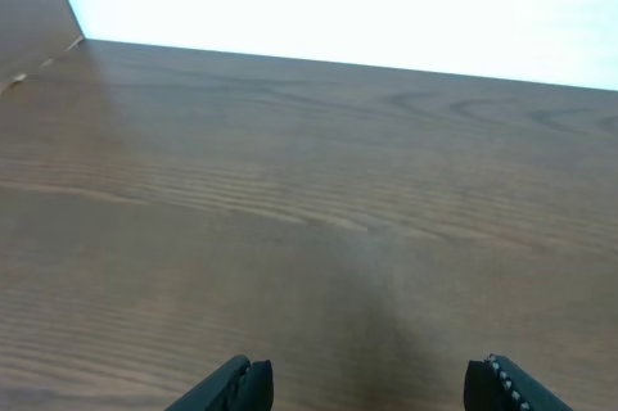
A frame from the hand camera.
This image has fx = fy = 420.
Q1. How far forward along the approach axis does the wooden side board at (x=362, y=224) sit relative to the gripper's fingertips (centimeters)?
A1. 30.9 cm

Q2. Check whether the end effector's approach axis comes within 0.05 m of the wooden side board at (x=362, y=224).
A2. no

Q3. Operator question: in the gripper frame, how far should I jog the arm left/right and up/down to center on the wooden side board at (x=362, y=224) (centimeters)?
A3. 0.8 cm to the left; 10.5 cm down

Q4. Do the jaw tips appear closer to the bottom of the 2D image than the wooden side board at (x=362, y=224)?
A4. yes

